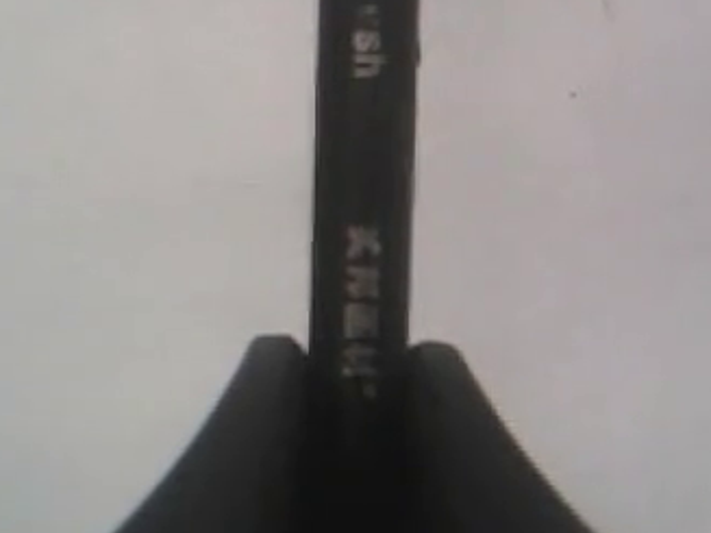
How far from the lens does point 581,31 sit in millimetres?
222

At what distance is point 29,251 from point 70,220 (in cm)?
1.2

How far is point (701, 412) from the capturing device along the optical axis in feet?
0.901

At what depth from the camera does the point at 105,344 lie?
0.254 m

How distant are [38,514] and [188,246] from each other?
3.42 inches

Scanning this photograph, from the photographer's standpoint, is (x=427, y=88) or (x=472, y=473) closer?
(x=472, y=473)

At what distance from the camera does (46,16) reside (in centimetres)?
21.4

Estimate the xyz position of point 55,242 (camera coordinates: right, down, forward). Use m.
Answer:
(-0.067, -0.005, 0.240)

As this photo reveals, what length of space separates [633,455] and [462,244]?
0.079 m

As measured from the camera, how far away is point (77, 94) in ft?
0.732

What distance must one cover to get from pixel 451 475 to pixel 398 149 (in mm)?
33

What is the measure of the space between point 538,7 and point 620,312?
0.080 meters

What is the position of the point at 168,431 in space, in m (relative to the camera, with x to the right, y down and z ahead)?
(-0.046, 0.040, 0.268)

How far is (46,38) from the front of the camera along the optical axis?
217mm

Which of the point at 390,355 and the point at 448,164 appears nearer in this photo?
the point at 390,355

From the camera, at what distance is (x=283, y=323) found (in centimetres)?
25.4

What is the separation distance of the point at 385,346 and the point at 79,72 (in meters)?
0.135

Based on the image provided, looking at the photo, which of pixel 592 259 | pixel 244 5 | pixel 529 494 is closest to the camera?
pixel 529 494

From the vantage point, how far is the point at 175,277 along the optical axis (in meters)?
0.246

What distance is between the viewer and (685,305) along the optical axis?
0.847 ft

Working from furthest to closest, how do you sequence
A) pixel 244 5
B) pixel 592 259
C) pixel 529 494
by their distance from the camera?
pixel 592 259, pixel 244 5, pixel 529 494

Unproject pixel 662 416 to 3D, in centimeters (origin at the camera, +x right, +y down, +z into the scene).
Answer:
(7.8, 3.8, 27.5)

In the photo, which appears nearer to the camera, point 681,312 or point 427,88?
point 427,88
